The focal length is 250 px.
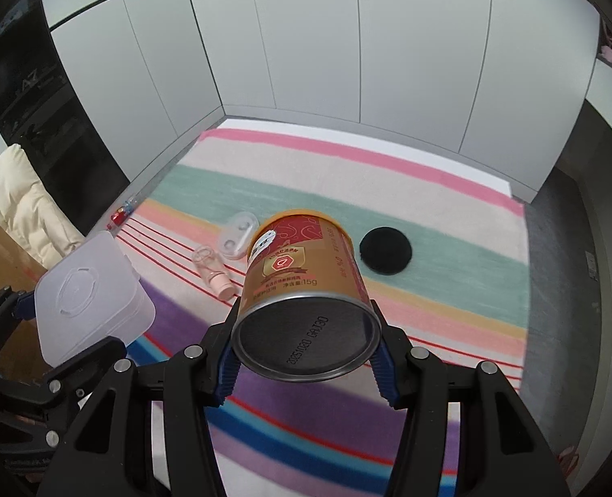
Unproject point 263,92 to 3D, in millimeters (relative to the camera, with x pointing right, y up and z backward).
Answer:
(-220, 816, -1108)

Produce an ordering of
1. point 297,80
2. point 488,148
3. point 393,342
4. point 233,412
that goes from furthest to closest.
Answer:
point 297,80 > point 488,148 > point 233,412 > point 393,342

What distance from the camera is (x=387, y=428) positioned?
16.3 centimetres

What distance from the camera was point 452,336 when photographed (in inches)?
7.75

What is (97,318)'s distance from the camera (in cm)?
8.8

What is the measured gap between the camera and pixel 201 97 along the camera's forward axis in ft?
3.808

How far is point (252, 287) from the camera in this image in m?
0.086

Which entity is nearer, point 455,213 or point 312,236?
point 312,236

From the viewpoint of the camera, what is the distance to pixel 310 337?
0.286 feet

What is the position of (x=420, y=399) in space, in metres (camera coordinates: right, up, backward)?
(0.031, -0.042, -0.055)

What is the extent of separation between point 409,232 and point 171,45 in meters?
1.381

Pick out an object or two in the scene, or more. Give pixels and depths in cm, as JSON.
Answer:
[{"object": "small case", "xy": [238, 234], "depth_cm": 26.9}, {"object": "can", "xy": [303, 276], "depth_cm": 7.9}, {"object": "table", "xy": [444, 211], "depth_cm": 27.2}]

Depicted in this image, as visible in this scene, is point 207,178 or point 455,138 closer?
point 207,178

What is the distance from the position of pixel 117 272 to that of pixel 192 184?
0.902 ft

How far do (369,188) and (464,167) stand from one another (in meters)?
0.167

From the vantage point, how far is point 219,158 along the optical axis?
1.215 ft

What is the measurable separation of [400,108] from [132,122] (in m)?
1.224

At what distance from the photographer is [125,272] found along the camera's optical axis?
4.16 inches
